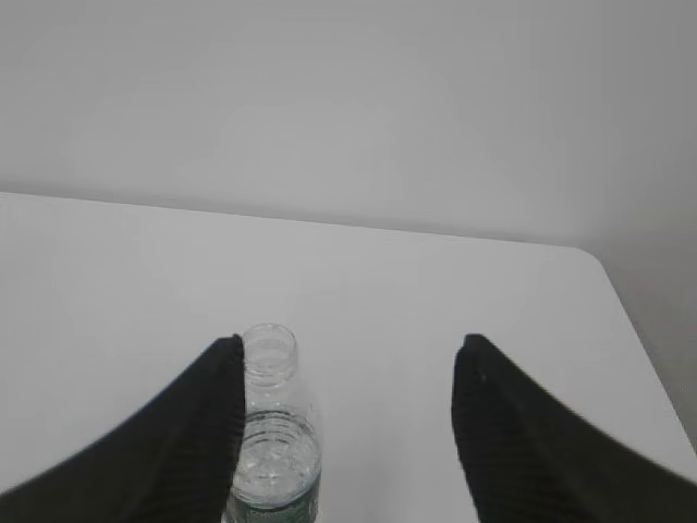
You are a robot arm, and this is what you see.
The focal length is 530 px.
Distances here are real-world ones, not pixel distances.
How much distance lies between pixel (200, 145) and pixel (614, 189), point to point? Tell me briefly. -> Roughly 0.451 m.
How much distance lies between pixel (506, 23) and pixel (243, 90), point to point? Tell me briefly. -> Roughly 0.256 m.
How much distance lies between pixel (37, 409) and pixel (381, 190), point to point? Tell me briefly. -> Roughly 0.383 m.
